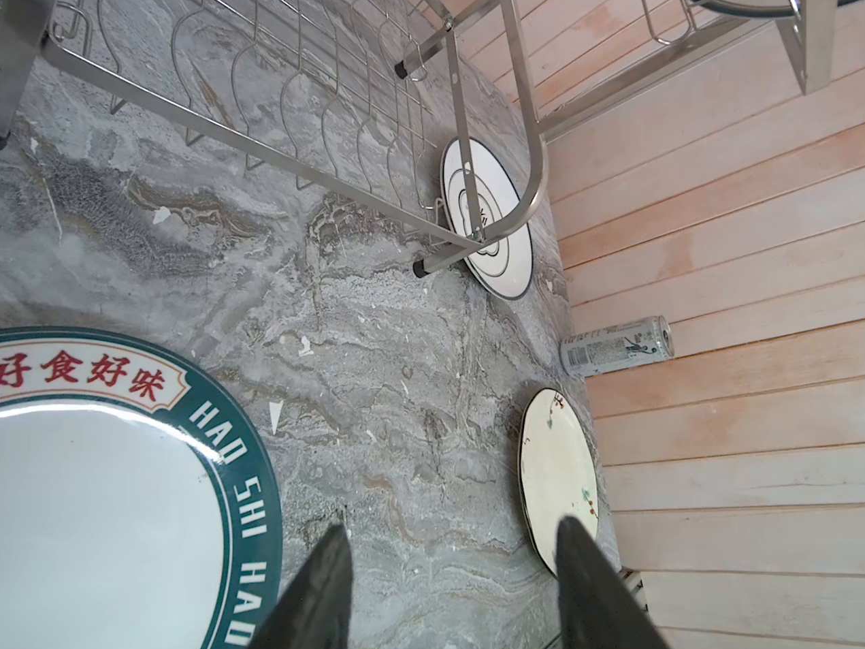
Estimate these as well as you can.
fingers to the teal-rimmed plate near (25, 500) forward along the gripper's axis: 0.077 meters
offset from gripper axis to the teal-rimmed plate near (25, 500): left 0.182 meters, down 0.077 meters
